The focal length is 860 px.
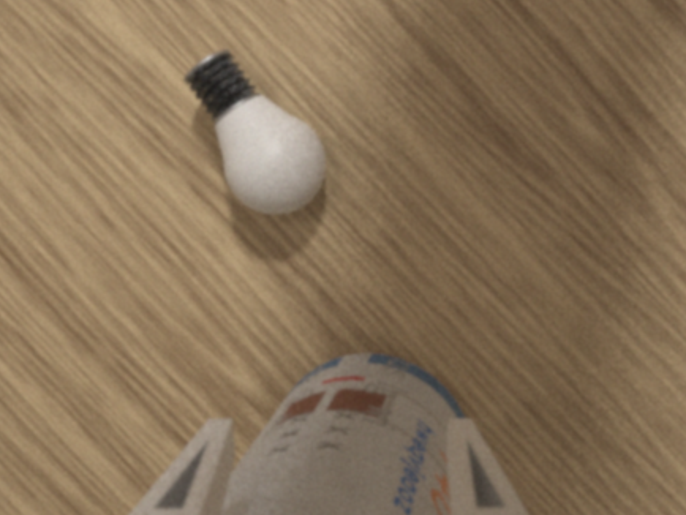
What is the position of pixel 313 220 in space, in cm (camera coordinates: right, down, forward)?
(-0.8, -1.0, 22.7)

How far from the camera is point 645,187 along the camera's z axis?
20.8 cm

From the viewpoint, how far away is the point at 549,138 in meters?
0.210

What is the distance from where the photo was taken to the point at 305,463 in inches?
6.42

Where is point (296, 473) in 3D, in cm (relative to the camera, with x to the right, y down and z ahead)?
(-0.8, 3.9, 16.0)

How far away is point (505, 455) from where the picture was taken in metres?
0.230

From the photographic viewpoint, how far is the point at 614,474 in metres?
0.225

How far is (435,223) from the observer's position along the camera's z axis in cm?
22.0

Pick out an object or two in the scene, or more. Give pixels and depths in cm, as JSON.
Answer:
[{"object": "bulb", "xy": [258, 139], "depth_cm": 20.2}, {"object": "can", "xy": [345, 484], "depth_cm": 15.7}]

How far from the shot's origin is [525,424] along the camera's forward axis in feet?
0.744

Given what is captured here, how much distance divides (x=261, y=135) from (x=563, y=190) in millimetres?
76

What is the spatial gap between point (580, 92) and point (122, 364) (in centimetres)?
14.4

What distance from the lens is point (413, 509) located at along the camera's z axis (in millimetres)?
161
